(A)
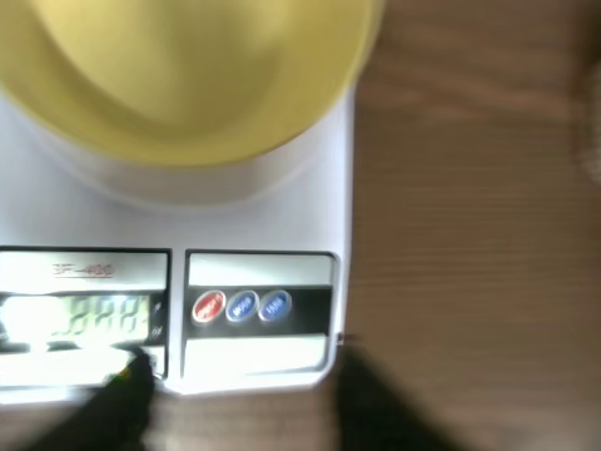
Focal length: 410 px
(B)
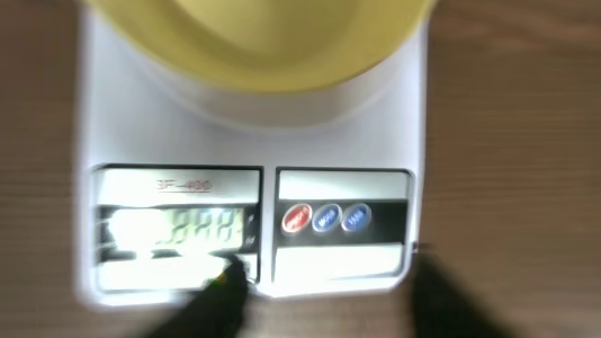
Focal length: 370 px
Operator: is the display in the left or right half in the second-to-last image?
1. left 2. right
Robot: 1
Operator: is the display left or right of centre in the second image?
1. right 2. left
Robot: 2
